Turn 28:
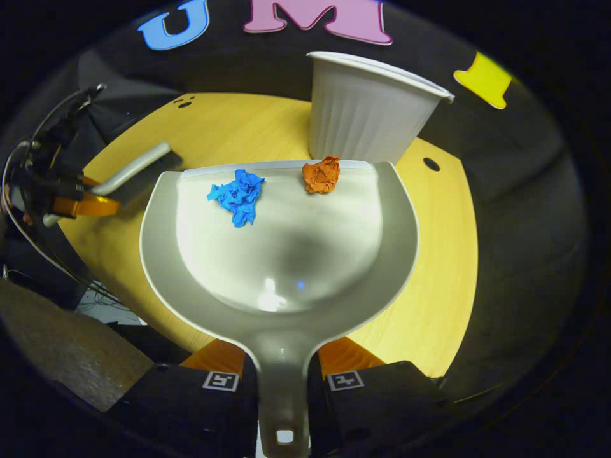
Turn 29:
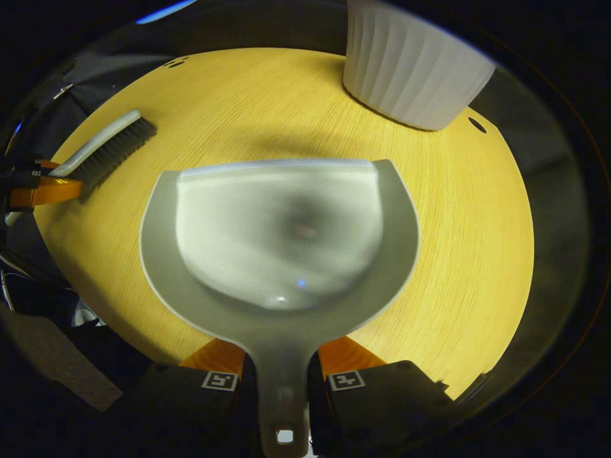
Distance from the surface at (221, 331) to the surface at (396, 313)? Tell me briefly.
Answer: Close to 141 mm.
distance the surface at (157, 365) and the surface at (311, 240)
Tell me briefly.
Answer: Just about 139 mm.
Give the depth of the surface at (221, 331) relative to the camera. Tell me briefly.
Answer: Approximately 97 mm.
